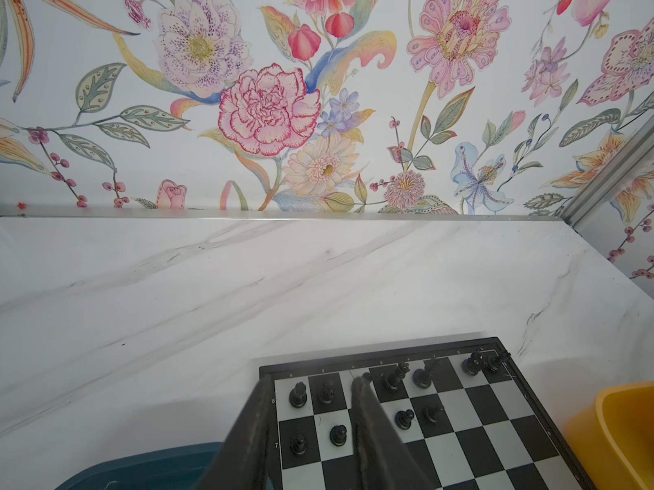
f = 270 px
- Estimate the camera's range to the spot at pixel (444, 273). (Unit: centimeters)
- 48.6 centimeters
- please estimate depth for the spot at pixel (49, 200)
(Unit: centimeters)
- 43.1 centimeters
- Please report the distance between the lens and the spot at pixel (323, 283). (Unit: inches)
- 16.5 inches
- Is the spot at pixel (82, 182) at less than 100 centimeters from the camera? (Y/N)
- Y
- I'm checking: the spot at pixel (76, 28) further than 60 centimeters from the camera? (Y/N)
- N
